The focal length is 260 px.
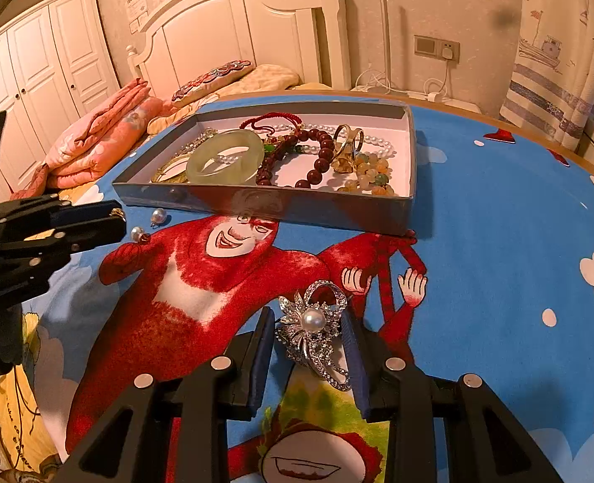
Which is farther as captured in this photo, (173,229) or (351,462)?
(173,229)

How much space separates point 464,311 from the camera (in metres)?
0.12

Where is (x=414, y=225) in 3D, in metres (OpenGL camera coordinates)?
(0.080, 0.012, -0.163)

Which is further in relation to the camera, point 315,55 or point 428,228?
point 315,55

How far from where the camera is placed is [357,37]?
775mm

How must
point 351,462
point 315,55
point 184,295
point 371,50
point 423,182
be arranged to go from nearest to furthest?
1. point 351,462
2. point 184,295
3. point 423,182
4. point 371,50
5. point 315,55

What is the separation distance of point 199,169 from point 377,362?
229 mm

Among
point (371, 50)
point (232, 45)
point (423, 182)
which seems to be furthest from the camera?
point (232, 45)

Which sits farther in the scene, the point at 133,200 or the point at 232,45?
the point at 232,45

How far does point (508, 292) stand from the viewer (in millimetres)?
115

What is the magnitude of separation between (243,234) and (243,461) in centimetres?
14.2

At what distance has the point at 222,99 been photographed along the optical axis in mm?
479

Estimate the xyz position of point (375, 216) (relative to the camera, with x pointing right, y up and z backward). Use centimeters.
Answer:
(4.7, 1.6, -15.2)

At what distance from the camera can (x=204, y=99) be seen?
0.83 m

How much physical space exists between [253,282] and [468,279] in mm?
131

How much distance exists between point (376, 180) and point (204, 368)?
15.8 centimetres

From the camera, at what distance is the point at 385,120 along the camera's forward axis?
0.26m

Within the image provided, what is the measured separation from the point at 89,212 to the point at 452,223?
26.6 centimetres

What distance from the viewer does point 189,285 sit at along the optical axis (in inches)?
6.16

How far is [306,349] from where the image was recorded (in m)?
0.11

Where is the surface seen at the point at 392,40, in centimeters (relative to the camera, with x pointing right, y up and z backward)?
(35.5, 78.1, -72.0)

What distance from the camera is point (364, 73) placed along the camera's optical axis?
2.899 ft

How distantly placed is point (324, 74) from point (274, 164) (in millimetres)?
977
